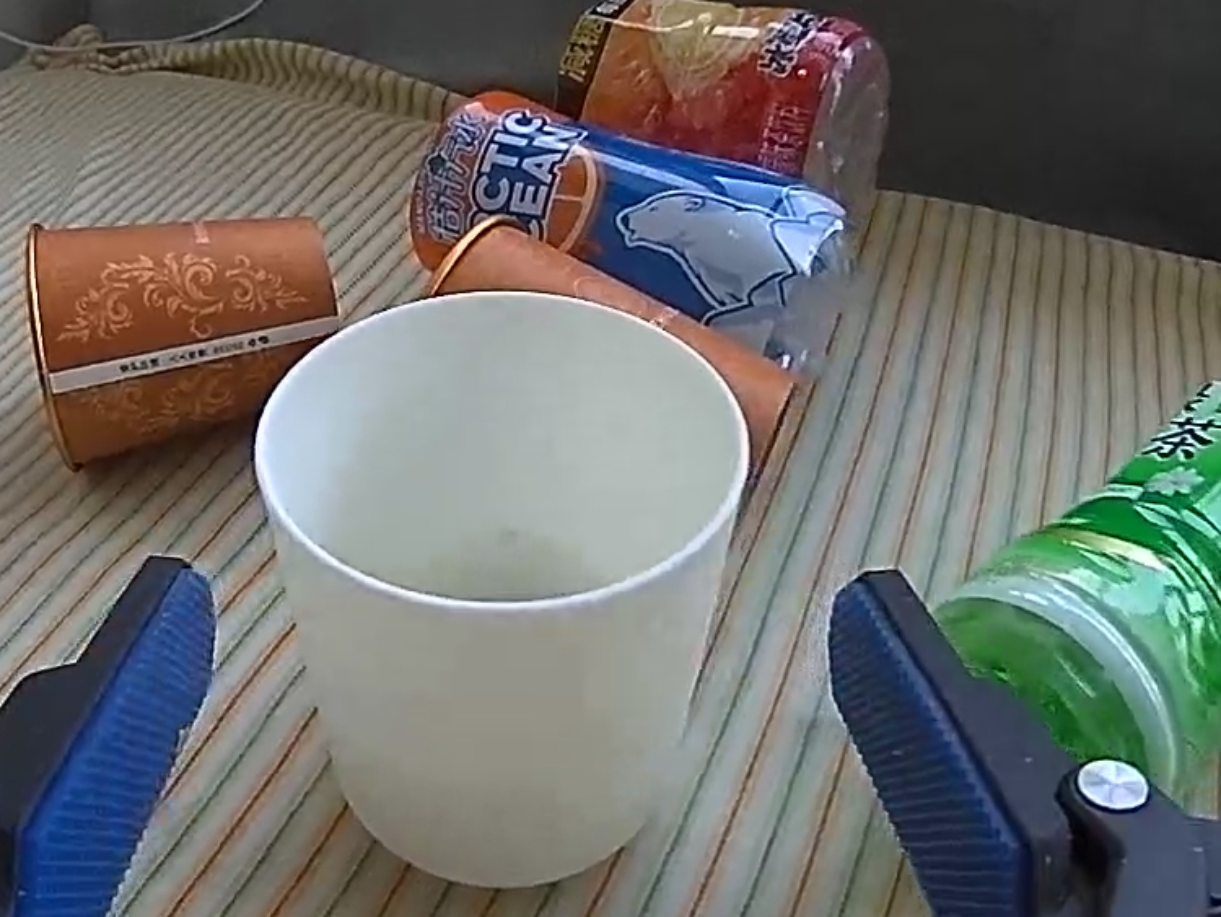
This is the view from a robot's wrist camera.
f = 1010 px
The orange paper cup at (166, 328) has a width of 0.06 meters.
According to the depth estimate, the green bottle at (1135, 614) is 0.14 meters from the camera.
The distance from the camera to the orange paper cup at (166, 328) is 0.25 meters.
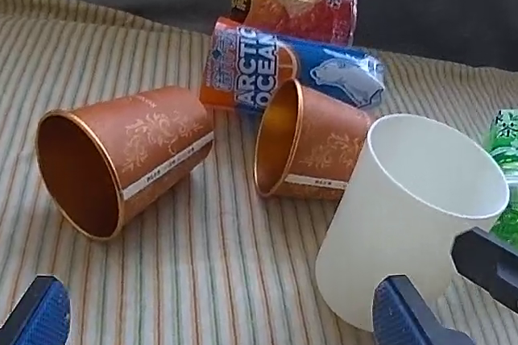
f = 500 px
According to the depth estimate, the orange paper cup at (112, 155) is 0.22 meters from the camera.
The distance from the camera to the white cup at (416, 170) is 0.24 meters.
